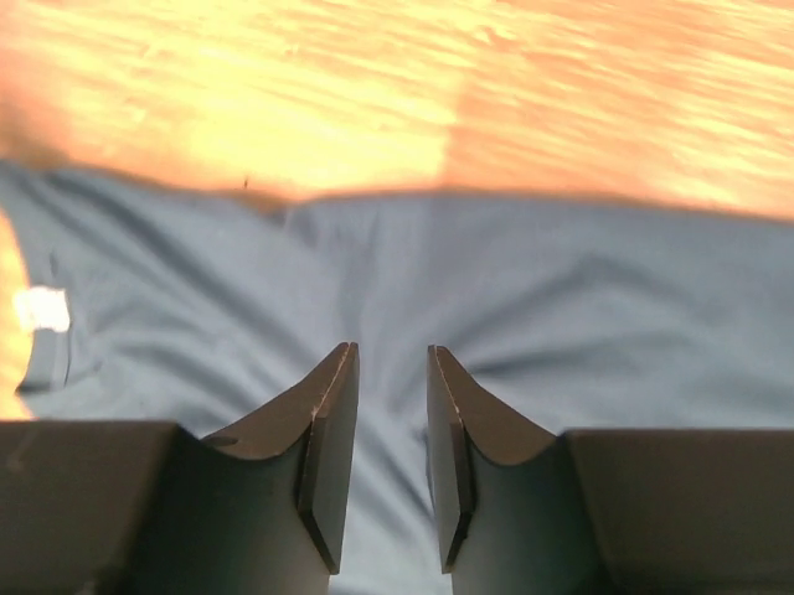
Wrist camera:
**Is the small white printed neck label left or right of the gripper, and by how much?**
Left by 0.235 m.

